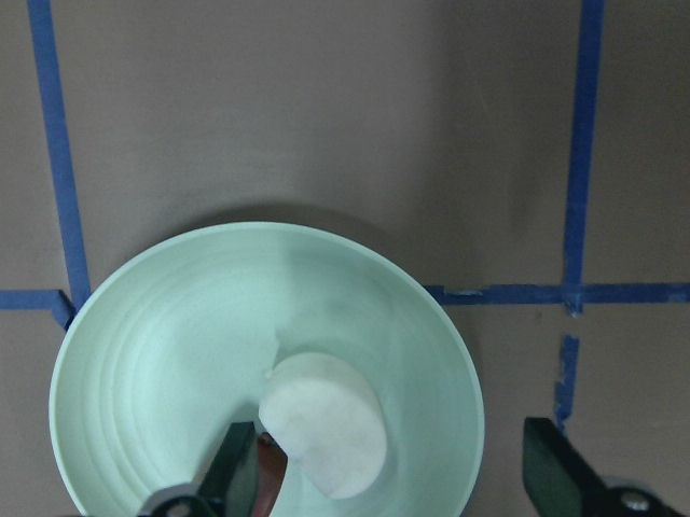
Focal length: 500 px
(1) Estimate the camera's range to pixel x=28, y=210. I need it in inches.
Solution: 9.1 inches
(2) Need depth of pixel x=362, y=129 from the camera. I need it in inches.
Solution: 8.8 inches
(3) camera to pixel x=449, y=421 distance pls
I need it in inches.
Solution: 9.6 inches
(4) need distance pixel x=449, y=421 to pixel x=650, y=351
I need it in inches.
Solution: 4.2 inches
